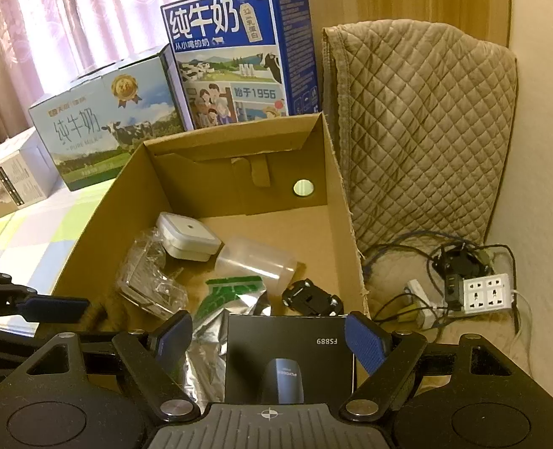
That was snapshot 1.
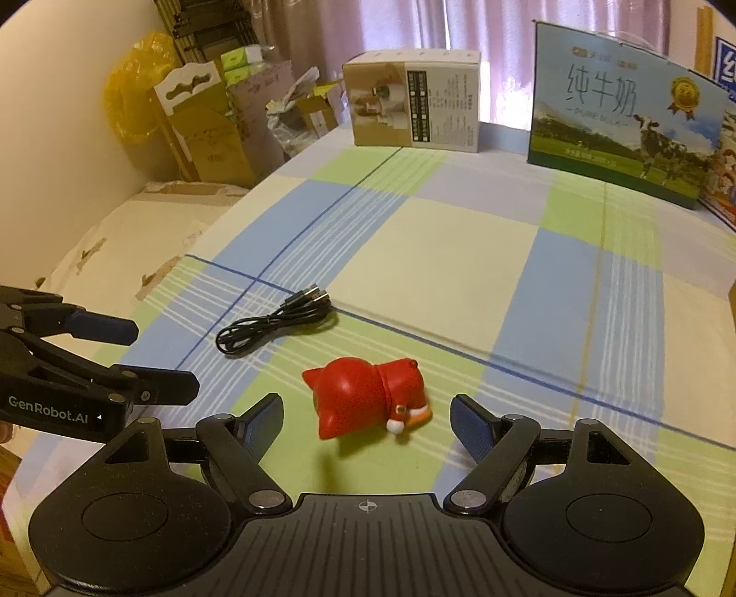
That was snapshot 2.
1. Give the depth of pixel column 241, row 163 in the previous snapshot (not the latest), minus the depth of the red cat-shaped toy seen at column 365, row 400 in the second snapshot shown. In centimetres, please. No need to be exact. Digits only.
17
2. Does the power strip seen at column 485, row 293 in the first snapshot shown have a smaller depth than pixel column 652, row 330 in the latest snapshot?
nope
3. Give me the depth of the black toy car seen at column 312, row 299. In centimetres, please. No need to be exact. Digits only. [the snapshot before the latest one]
29
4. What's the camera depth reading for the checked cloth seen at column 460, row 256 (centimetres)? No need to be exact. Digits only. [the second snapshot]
30
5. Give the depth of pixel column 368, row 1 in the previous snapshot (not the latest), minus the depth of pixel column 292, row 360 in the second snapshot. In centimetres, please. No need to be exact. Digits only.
19
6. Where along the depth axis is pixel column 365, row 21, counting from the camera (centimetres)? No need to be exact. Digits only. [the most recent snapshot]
105
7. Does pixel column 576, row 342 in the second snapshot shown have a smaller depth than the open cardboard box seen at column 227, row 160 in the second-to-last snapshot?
yep
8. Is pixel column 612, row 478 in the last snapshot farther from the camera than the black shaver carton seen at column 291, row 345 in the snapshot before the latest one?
nope
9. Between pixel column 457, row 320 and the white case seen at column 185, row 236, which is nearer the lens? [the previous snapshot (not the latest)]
white case seen at column 185, row 236
